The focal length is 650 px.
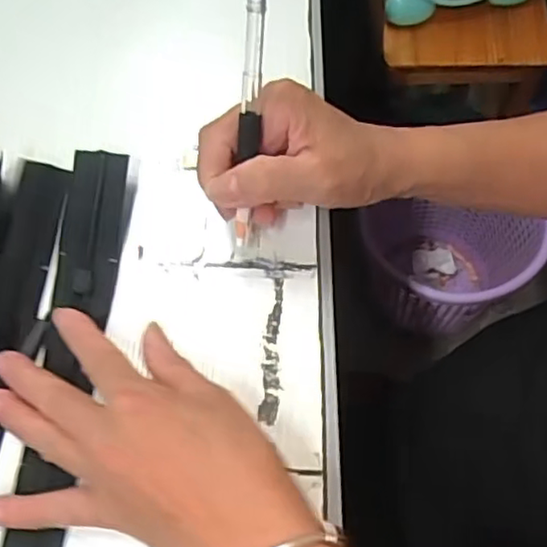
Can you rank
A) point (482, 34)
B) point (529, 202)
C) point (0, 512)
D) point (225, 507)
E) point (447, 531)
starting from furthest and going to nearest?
point (482, 34)
point (447, 531)
point (529, 202)
point (0, 512)
point (225, 507)

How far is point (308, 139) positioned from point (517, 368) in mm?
270

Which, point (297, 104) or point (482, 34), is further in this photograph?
point (482, 34)

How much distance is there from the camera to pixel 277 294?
14.40 inches

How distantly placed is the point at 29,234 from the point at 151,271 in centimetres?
7.9

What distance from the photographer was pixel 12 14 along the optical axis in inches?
20.05

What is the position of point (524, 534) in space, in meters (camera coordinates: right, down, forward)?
(0.187, 0.194, 0.471)

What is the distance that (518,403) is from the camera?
1.585ft

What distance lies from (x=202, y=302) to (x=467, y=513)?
0.281 m

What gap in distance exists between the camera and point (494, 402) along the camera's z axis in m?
0.491

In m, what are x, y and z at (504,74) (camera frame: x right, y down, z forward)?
(0.304, -0.262, 0.834)

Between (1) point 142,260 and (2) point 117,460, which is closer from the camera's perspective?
(2) point 117,460

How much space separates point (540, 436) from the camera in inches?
18.65

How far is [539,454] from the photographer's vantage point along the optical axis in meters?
0.473

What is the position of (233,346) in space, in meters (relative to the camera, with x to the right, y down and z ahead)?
(-0.021, 0.040, 0.354)

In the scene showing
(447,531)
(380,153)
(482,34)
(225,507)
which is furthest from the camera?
(482,34)

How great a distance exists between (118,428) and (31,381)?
0.069m

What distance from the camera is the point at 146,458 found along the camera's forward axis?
0.925ft

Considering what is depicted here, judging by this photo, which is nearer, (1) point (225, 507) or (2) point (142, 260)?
(1) point (225, 507)

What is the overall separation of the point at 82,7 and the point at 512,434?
466 mm

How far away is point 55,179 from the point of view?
400 mm

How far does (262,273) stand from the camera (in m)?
0.372

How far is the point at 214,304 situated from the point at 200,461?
0.107 meters
